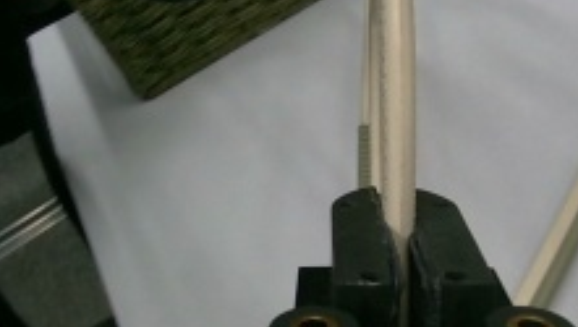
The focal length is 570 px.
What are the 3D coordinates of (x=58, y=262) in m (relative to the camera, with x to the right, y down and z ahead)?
(-0.488, 0.214, 1.250)

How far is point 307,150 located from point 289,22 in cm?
12.4

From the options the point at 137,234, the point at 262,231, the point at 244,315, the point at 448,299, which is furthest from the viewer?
the point at 137,234

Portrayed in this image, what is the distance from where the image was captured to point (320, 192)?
277 mm

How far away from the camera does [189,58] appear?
1.229 ft

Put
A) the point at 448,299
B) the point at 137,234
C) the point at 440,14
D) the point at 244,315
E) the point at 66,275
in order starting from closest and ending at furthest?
1. the point at 448,299
2. the point at 244,315
3. the point at 137,234
4. the point at 440,14
5. the point at 66,275

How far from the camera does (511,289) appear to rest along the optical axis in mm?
209

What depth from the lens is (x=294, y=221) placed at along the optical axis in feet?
0.886

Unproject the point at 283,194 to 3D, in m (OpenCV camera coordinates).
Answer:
(-0.002, 0.016, 0.284)

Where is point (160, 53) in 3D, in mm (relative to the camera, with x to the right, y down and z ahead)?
(-78, -67, 366)

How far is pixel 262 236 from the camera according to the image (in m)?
0.271

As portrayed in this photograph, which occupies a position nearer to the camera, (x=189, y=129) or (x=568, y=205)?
(x=568, y=205)

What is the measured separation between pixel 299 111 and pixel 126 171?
10.6cm

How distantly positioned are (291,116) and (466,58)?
3.97 inches

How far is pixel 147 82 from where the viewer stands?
14.66 inches

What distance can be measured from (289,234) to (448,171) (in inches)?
3.14

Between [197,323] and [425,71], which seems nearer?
[197,323]

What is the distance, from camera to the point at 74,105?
0.407 metres

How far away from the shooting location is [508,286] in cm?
21.0

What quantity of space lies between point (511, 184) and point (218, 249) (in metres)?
0.139

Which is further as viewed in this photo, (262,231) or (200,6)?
(200,6)

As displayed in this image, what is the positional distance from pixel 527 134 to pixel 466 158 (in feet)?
0.098

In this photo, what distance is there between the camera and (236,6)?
37.0cm
